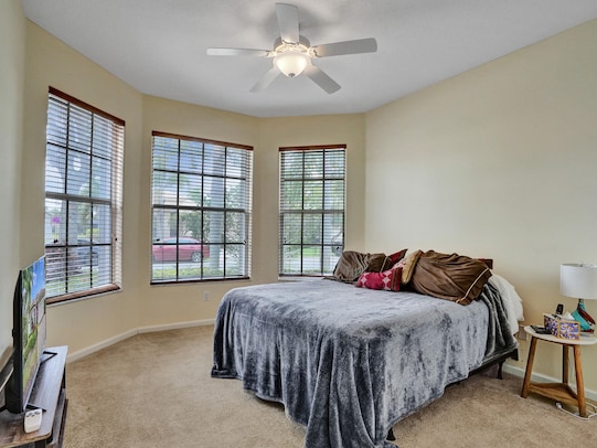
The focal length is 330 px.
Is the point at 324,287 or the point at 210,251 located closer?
the point at 324,287

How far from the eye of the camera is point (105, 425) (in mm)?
2019

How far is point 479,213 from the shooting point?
3276 millimetres

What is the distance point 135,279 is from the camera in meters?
3.75

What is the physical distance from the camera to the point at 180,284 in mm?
4065

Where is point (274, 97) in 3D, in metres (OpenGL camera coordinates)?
(-0.29, 1.49, -3.94)

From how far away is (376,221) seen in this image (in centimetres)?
433

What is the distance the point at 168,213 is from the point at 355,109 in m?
2.73

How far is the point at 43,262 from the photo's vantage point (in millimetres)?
1943

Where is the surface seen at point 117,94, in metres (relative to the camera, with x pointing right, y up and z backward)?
(-1.92, 1.37, -3.48)

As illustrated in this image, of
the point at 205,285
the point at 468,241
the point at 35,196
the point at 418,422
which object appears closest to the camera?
the point at 418,422

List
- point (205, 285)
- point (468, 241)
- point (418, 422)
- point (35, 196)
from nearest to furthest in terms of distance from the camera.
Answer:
point (418, 422) → point (35, 196) → point (468, 241) → point (205, 285)

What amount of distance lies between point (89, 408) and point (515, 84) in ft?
13.8

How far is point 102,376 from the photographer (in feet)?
8.74

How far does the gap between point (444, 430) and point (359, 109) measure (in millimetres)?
3602

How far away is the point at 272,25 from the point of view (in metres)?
2.54

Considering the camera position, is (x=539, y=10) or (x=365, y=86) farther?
(x=365, y=86)

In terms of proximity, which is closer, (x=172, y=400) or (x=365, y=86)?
(x=172, y=400)

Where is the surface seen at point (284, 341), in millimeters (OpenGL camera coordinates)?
(-98, -773, -2186)

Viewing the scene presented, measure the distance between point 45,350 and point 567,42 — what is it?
441 centimetres

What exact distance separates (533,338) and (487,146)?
5.66 ft

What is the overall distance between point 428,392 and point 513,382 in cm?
120

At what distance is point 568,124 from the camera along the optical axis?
2710mm
